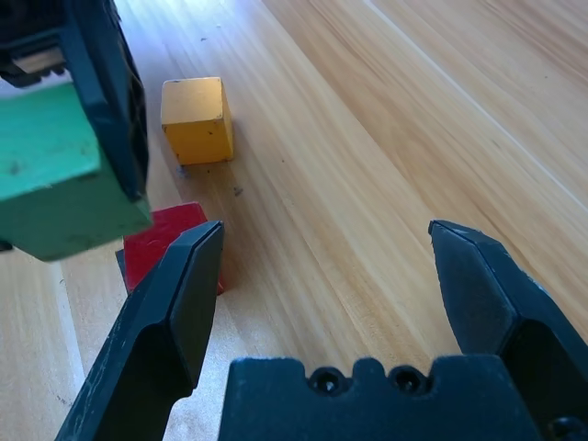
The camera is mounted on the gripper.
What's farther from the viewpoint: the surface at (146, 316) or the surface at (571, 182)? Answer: The surface at (571, 182).
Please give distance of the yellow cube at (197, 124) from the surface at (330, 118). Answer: 0.10m.
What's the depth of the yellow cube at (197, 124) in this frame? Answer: 0.22m.
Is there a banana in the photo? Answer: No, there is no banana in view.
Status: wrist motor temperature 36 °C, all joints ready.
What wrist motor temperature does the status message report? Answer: The wrist motor temperature is 36 °C.
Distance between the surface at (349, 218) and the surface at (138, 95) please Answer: 0.15m.
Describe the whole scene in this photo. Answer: A wooden surface with light grain fills most of the view, with a yellow-orange cube and a red block on the left side. At the upper left, a dark gripper-like device is next to a green block. The dark, open jaws of the camera's own gripper show along the bottom.
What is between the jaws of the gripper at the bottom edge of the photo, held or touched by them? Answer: Nothing in its grasp
